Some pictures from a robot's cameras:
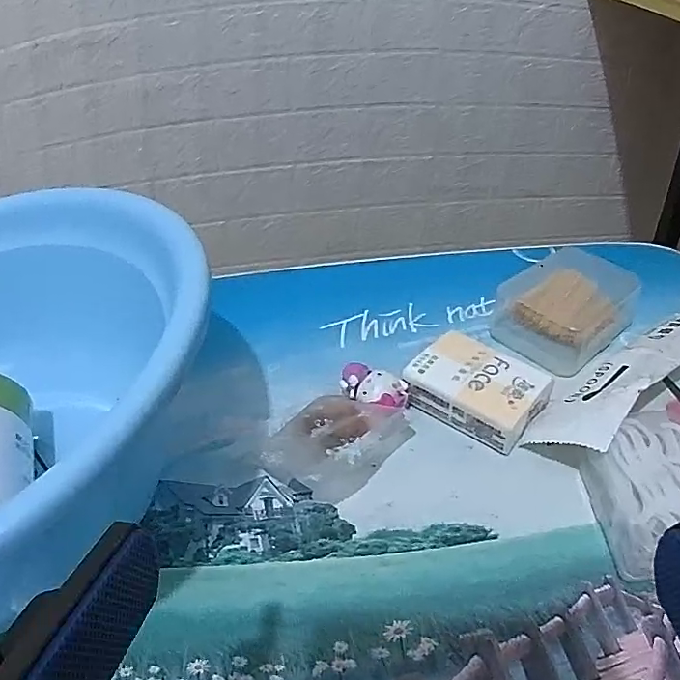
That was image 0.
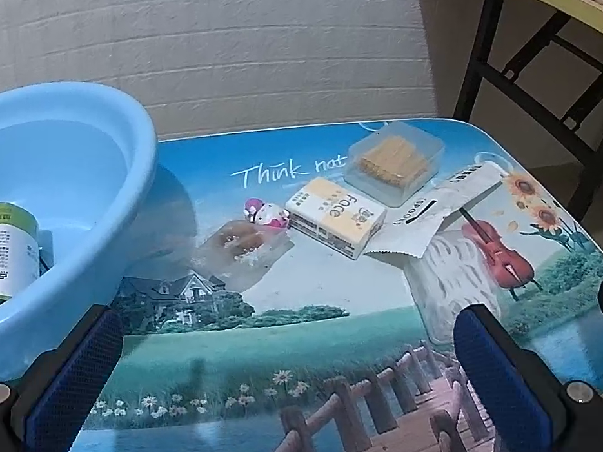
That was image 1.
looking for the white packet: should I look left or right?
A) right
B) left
A
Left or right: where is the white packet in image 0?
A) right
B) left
A
